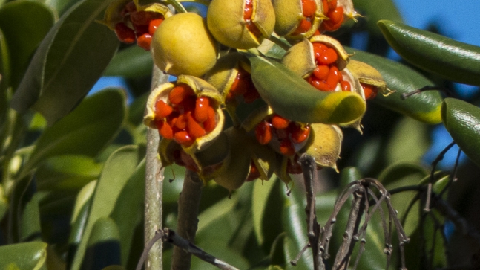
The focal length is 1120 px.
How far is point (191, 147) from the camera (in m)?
0.216
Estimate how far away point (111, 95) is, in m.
0.310
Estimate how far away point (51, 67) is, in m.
0.263
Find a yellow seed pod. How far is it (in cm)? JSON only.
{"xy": [241, 15], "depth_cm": 21.4}
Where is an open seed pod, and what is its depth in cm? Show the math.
Pixel: (186, 112)
Edges: (148, 98), (222, 126)
Size in pixels = √((222 − 148)² + (126 − 98)²) = 79 px
Actual size ≈ 1.5 cm
Depth = focal length × actual size / size in pixels = 1120 × 1.5 / 79 = 21.3 cm
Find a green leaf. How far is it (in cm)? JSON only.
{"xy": [70, 57], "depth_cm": 26.3}
